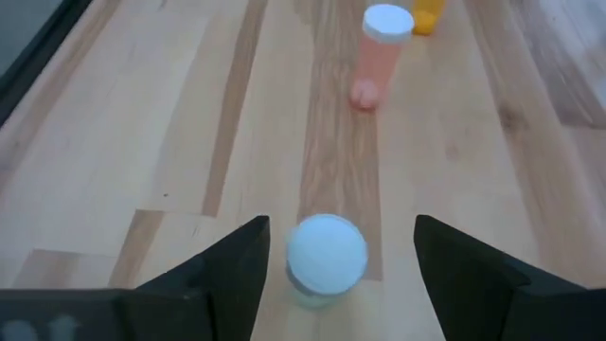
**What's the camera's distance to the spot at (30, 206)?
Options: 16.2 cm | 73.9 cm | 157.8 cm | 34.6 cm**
16.2 cm

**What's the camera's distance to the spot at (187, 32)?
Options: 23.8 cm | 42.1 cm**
23.8 cm

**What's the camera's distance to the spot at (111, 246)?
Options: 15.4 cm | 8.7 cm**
15.4 cm

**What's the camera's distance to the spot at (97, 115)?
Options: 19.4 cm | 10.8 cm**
19.4 cm

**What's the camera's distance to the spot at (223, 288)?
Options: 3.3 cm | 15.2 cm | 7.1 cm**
7.1 cm

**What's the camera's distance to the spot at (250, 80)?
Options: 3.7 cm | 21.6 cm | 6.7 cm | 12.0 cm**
21.6 cm

